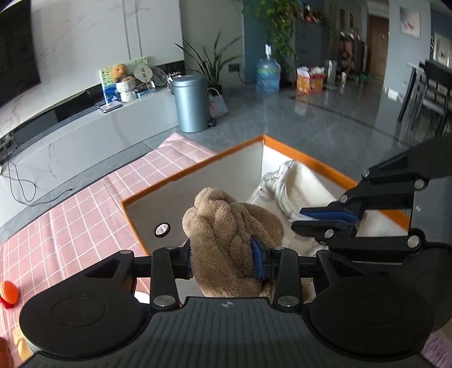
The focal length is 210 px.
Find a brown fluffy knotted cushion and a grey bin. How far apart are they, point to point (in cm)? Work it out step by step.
Brown fluffy knotted cushion: at (226, 226), depth ≈ 12.3 cm
Grey bin: at (190, 103), depth ≈ 134.5 cm
Difference in the image plane ≈ 65.4 cm
Depth difference = 134.5 - 12.3 = 122.2 cm
Distance = √(difference in the image plane² + depth difference²) = √(65.4² + 122.2²) = 138.6 cm
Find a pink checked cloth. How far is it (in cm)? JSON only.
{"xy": [84, 215], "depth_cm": 31.8}
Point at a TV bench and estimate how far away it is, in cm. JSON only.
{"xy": [70, 136], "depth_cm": 103.5}
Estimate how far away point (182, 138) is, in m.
0.51
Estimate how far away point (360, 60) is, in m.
3.54
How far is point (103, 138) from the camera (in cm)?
121.2
